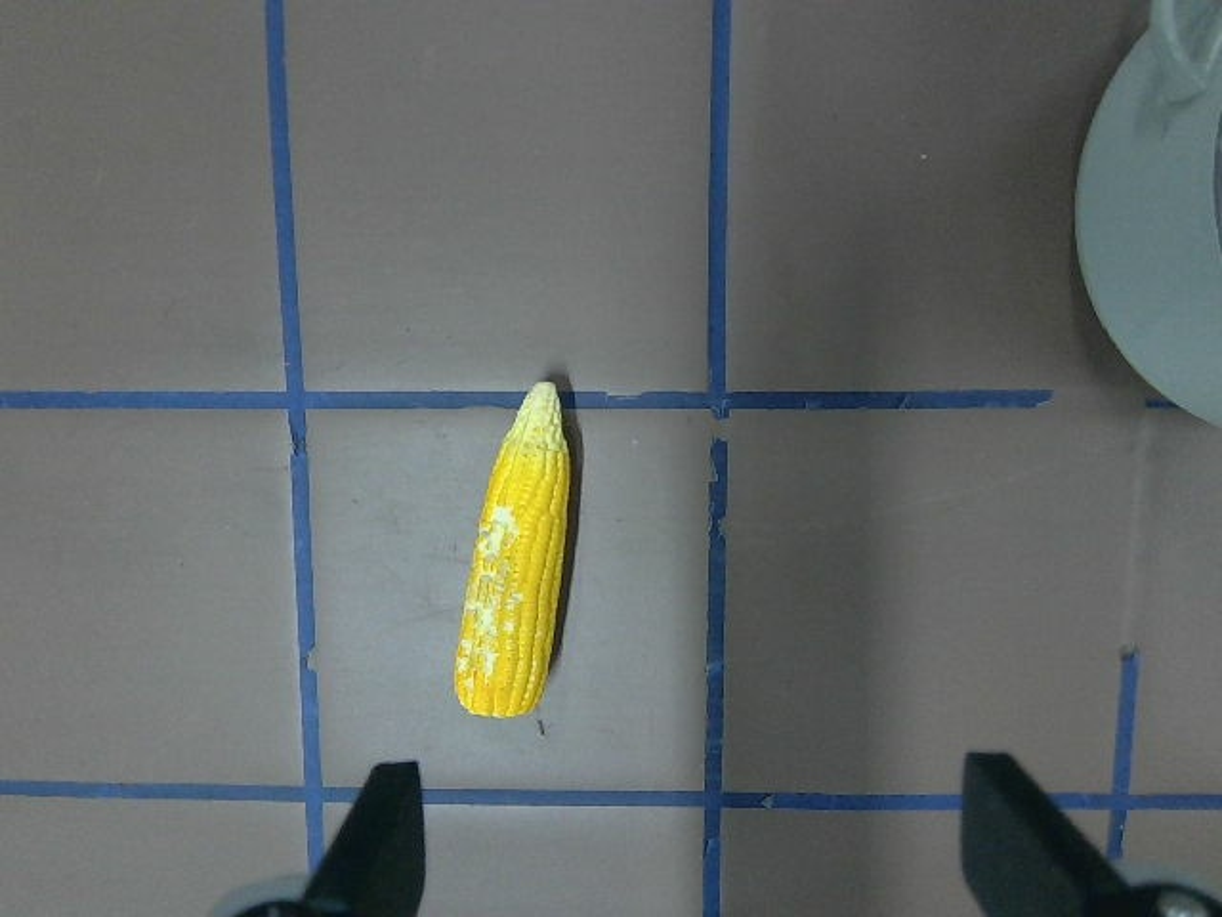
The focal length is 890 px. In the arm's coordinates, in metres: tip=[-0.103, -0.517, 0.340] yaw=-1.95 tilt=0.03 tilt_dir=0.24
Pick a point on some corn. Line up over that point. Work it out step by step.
Corn: pixel (516, 585)
Going straight down, the gripper lands at: (653, 507)
Error right in the image ~ -0.074 m
Error up in the image ~ -0.034 m
Image right, in the arm's axes = (cos(yaw), sin(yaw)) = (cos(-1.95), sin(-1.95)) = (-0.370, -0.929)
Image up, in the arm's axes = (-sin(yaw), cos(yaw)) = (0.929, -0.370)
Move = error right * image right + error up * image up = -0.074 * (-0.370, -0.929) + (-0.034) * (0.929, -0.370) = (-0.004, 0.081) m
Target = tip + move = (-0.103, -0.517) + (-0.004, 0.081) = (-0.107, -0.436) m
Distance to move = sqrt((-0.004)**2 + 0.081**2) = 0.081 m
Lined up before moving (within 0.02 m)? 0.081 >= 0.02, so no
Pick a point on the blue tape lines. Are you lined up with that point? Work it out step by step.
Blue tape lines: pixel (304, 574)
Going straight down, the gripper lands at: (653, 507)
Error right in the image ~ -0.204 m
Error up in the image ~ -0.035 m
Image right, in the arm's axes = (cos(yaw), sin(yaw)) = (cos(-1.95), sin(-1.95)) = (-0.370, -0.929)
Image up, in the arm's axes = (-sin(yaw), cos(yaw)) = (0.929, -0.370)
Move = error right * image right + error up * image up = -0.204 * (-0.370, -0.929) + (-0.035) * (0.929, -0.370) = (0.043, 0.202) m
Target = tip + move = (-0.103, -0.517) + (0.043, 0.202) = (-0.060, -0.315) m
Distance to move = sqrt(0.043**2 + 0.202**2) = 0.207 m
Lined up (within 0.02 m)? 0.207 >= 0.02, so no
